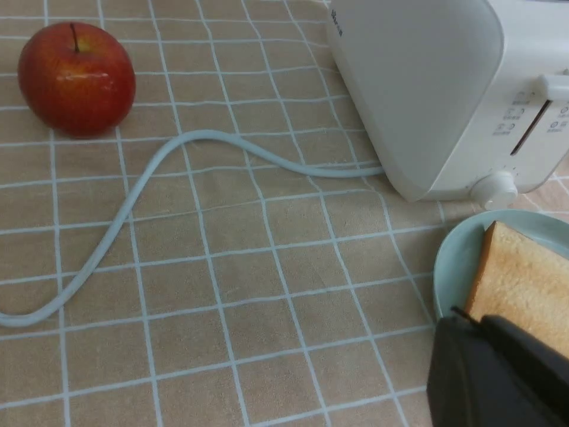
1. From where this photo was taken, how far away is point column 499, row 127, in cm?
Maybe 36.4 cm.
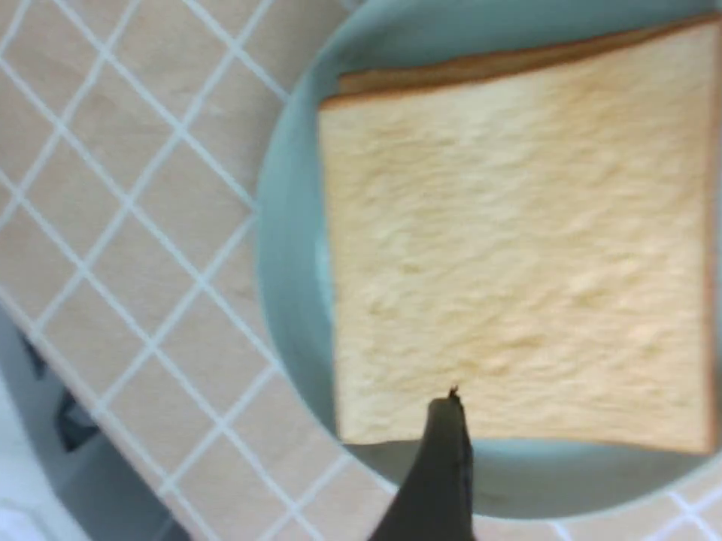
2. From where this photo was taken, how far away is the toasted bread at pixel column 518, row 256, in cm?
Maybe 21.5 cm.
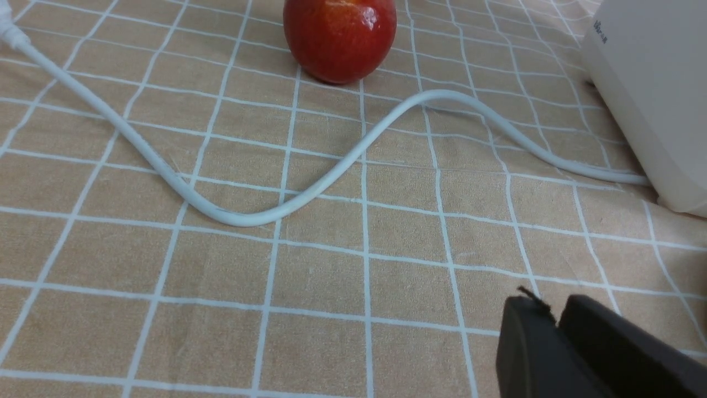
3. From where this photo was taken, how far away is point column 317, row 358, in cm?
Maybe 22.0 cm.
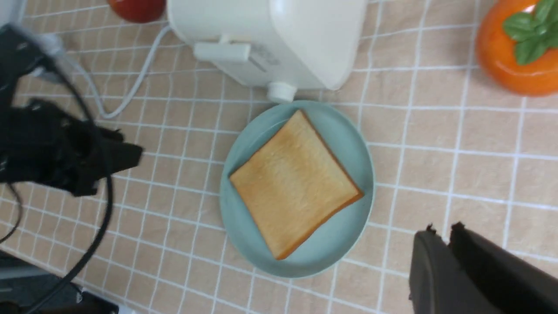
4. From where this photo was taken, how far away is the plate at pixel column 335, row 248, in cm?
Maybe 40.1 cm.
